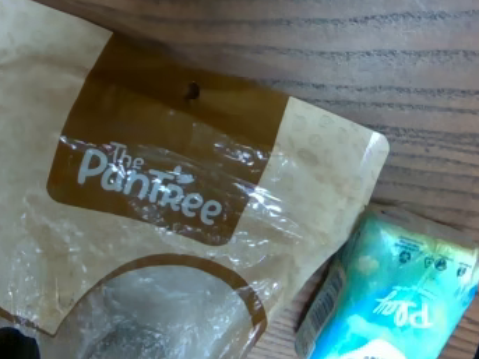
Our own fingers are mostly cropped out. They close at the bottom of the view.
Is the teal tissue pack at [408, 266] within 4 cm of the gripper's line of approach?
no
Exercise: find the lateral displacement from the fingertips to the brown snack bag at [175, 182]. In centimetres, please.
left: 2.7
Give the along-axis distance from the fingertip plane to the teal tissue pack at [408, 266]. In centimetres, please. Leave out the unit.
7.1
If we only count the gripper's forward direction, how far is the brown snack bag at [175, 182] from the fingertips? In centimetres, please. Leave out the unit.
8.0
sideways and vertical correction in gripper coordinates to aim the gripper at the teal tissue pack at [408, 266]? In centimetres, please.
right: 6.0, then down: 2.7
